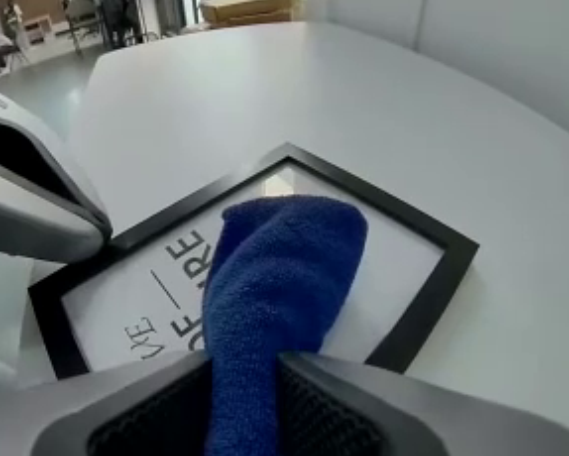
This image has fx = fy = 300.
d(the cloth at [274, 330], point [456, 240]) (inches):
5
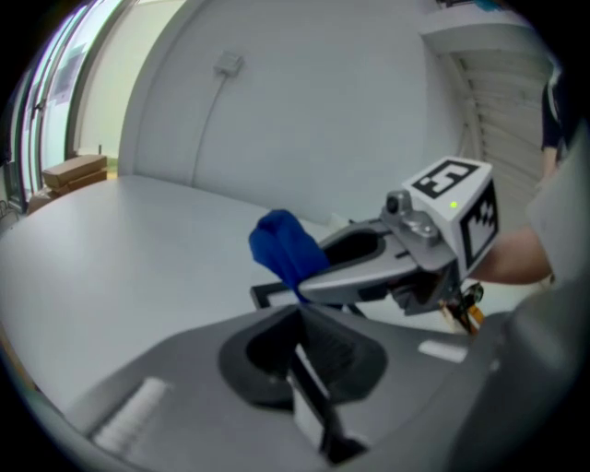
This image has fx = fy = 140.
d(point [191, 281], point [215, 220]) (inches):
7
